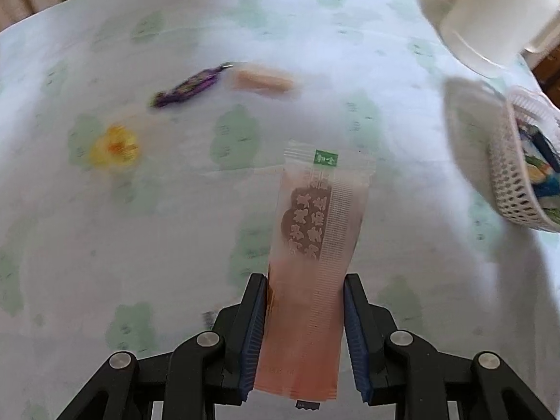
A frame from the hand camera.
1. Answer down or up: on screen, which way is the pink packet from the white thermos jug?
Down
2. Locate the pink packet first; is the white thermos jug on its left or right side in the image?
Right
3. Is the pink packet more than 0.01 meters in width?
Yes
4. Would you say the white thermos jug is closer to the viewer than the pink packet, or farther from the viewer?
Farther
